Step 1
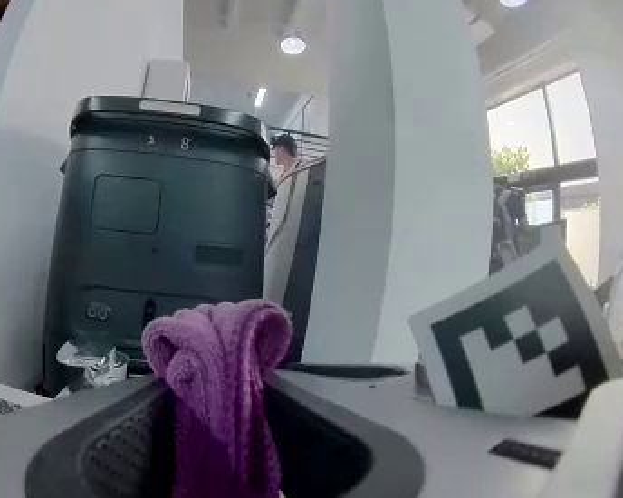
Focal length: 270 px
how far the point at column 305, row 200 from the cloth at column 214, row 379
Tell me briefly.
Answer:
About 879 millimetres.
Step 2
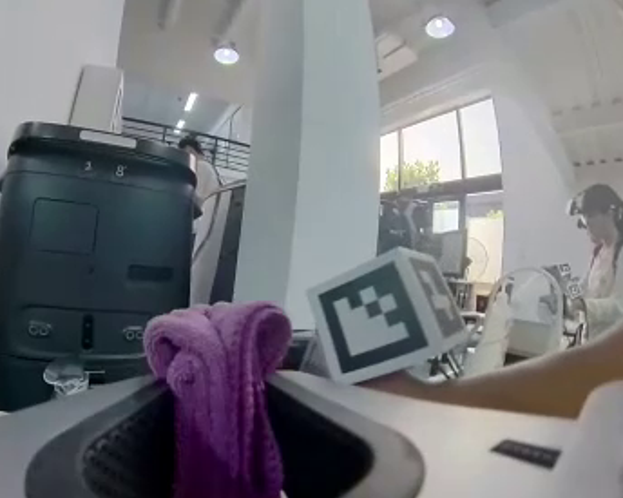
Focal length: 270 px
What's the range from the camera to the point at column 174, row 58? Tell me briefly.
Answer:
4108 millimetres or so.
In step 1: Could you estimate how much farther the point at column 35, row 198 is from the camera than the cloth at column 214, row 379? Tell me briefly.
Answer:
Depth difference is 405 millimetres.
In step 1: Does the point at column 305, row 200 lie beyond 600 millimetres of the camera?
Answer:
Yes.
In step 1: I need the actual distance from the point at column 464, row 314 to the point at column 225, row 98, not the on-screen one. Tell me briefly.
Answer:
My estimate is 6278 millimetres.
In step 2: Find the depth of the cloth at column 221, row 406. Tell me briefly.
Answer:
Approximately 84 millimetres.
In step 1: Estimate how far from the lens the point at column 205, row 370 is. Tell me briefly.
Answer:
About 87 millimetres.
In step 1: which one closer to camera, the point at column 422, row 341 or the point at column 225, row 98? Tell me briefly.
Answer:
Looks like the point at column 422, row 341.
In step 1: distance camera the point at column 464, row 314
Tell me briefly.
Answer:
Looks like 100 millimetres.
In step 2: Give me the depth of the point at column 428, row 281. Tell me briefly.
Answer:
The depth is 179 millimetres.
